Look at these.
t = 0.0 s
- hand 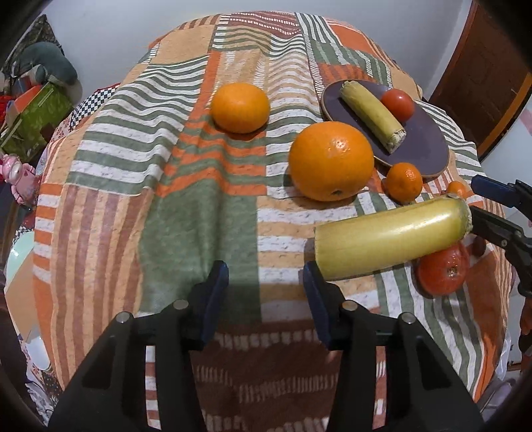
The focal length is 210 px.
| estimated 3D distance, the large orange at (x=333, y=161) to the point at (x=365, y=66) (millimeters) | 359 |
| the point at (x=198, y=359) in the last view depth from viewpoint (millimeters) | 99 |
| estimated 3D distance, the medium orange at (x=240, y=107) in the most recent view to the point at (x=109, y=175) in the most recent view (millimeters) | 145 |
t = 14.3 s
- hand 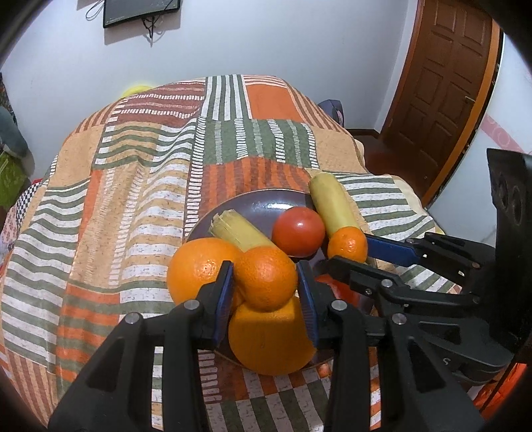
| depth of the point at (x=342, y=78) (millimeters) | 1251 |
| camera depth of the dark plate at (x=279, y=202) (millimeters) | 233 |
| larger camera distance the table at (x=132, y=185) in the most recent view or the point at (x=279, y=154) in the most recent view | point at (x=279, y=154) in the most recent view |
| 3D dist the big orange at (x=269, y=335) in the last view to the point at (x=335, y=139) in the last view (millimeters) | 398 |
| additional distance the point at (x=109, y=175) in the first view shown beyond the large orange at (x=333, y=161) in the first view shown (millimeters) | 27 |
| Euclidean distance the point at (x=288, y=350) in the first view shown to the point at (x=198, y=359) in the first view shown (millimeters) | 56 |
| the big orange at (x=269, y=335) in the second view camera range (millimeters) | 109 |
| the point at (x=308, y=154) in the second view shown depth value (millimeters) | 350 |
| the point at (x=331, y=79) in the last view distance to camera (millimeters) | 1229 |
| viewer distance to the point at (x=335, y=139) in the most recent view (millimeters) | 397 |
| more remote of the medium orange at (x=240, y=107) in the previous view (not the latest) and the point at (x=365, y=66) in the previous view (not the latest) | point at (x=365, y=66) in the previous view (not the latest) |
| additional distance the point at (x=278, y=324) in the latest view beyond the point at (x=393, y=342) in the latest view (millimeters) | 61 |
